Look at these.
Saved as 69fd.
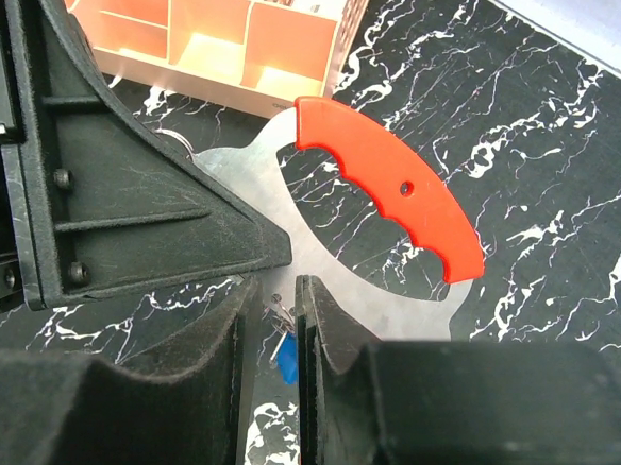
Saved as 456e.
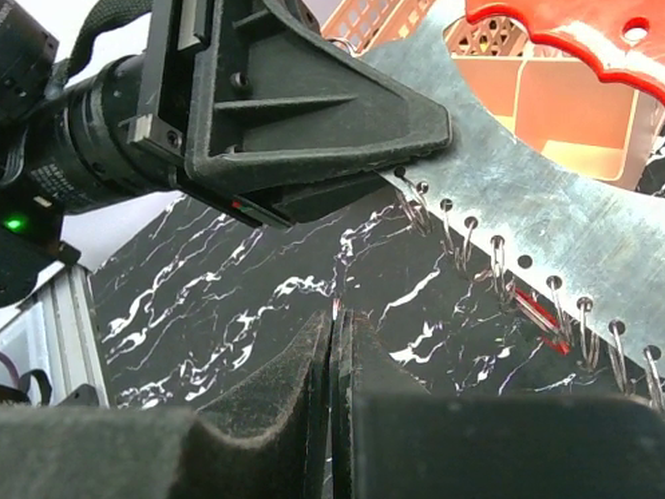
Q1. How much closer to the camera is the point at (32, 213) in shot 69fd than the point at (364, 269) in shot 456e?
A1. 0.346 m

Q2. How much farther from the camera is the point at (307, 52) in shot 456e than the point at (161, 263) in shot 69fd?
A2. 0.045 m

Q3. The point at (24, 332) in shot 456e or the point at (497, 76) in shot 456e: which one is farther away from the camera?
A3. the point at (24, 332) in shot 456e

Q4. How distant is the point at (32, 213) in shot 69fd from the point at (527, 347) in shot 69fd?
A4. roughly 0.128 m

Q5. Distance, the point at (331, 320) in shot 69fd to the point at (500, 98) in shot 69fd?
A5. roughly 0.431 m

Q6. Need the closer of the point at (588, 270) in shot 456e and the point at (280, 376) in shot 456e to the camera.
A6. the point at (280, 376) in shot 456e

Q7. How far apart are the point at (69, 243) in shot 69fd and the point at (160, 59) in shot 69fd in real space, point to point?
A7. roughly 0.382 m

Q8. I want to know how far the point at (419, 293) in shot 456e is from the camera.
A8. roughly 0.420 m

